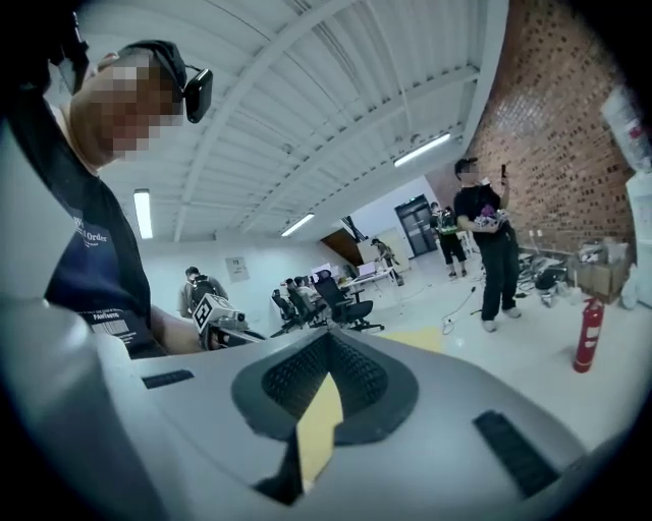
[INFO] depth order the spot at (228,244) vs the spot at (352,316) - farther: The spot at (228,244).
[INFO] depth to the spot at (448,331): 1.34 m.
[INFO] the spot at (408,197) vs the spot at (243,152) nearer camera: The spot at (243,152).
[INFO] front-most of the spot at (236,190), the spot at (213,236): The spot at (236,190).
